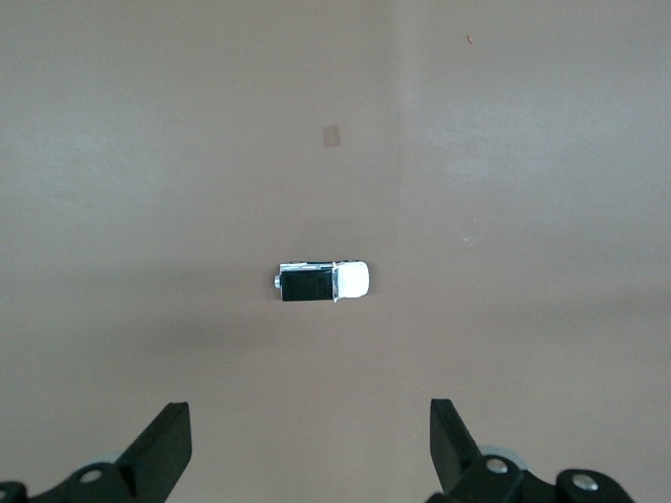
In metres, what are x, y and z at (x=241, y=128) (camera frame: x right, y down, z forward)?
(-0.135, -0.178, 0.565)

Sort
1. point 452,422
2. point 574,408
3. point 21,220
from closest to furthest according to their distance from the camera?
point 452,422
point 21,220
point 574,408

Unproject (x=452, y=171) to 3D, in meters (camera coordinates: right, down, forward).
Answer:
(0.162, -0.121, 0.577)

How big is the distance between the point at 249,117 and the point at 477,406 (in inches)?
21.72

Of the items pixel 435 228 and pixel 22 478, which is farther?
pixel 22 478

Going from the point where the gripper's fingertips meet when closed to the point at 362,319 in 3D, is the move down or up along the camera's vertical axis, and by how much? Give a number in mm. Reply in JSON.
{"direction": "down", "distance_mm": 32}

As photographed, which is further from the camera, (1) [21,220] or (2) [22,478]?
(2) [22,478]

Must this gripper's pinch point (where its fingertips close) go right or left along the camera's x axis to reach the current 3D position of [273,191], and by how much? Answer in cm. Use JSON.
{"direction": "left", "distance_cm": 8.3}

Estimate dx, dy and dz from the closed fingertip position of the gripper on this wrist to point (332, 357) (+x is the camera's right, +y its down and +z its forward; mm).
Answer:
(1, 93, 456)

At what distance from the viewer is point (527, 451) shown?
64.6 cm

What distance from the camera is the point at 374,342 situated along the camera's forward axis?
617mm

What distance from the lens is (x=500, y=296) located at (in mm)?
606

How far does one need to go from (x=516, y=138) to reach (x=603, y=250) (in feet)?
0.700

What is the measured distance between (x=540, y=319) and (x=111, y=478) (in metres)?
0.627

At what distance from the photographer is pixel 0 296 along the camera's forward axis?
23.51 inches

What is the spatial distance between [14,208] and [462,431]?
68.9cm

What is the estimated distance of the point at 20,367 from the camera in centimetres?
61.4

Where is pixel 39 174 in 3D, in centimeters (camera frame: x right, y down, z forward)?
(-42.5, -11.6, 57.1)

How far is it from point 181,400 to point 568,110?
0.713 m

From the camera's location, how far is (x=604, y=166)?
1.895ft

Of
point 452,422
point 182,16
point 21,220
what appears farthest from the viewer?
point 21,220

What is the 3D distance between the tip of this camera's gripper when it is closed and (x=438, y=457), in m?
0.052

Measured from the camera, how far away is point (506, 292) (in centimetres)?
60.6

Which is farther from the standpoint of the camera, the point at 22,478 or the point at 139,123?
the point at 22,478

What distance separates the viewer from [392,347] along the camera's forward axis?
2.028ft

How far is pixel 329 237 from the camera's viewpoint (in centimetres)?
59.2

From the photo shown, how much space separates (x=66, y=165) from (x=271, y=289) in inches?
13.31
